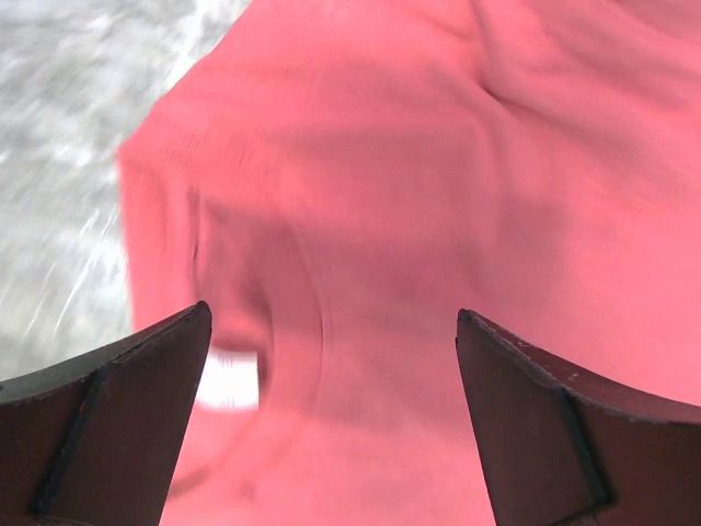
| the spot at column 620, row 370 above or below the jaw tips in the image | Below. |
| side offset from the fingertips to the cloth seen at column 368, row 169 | Right by 0.013 metres. |
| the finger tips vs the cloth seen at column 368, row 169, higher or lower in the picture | Lower. |
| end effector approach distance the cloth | 0.054 metres. |
